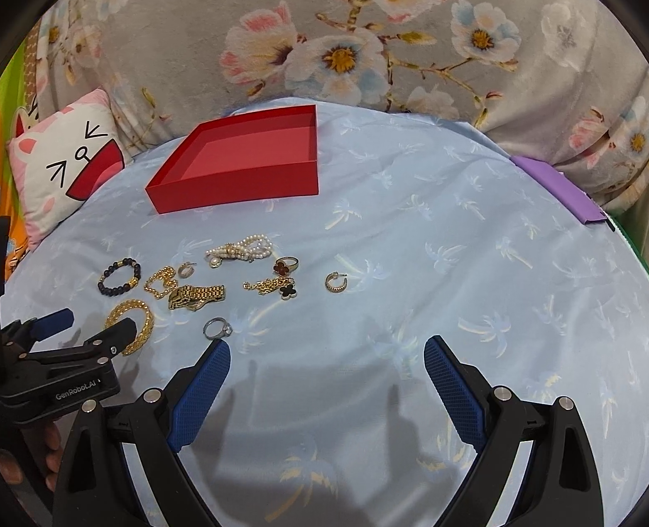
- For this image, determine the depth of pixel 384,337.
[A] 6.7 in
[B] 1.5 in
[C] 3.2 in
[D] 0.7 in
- [A] 6.7 in
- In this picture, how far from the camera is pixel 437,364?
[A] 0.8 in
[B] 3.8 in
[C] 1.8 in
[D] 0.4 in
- [B] 3.8 in
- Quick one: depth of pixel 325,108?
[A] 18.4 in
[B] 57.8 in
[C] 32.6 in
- [A] 18.4 in
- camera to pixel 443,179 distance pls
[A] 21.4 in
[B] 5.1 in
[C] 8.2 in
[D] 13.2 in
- [D] 13.2 in
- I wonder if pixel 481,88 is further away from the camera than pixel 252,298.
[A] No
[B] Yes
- [B] Yes
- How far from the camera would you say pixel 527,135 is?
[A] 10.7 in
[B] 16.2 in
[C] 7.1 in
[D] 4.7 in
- [B] 16.2 in
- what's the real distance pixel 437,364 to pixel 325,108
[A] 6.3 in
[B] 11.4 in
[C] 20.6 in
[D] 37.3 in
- [C] 20.6 in
